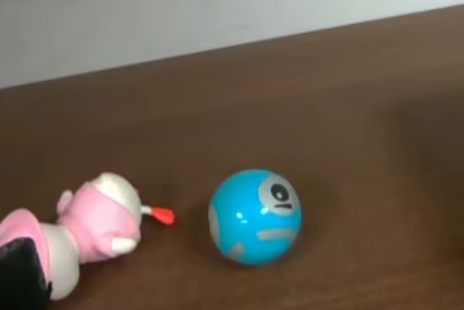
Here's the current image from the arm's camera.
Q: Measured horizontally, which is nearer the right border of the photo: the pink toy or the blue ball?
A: the blue ball
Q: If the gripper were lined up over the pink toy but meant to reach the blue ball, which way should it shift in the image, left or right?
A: right
